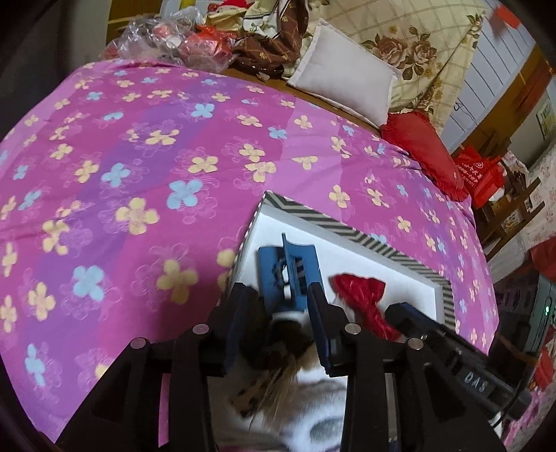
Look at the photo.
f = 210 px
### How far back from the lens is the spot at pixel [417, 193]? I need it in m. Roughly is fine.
about 0.44 metres

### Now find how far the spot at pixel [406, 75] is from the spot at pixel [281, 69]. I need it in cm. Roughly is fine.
about 57 centimetres

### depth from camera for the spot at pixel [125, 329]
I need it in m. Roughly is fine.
about 0.13 metres

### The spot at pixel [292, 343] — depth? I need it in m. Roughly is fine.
about 0.15 metres

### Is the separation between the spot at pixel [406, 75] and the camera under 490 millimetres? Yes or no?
no

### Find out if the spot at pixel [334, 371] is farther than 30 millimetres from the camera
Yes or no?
yes

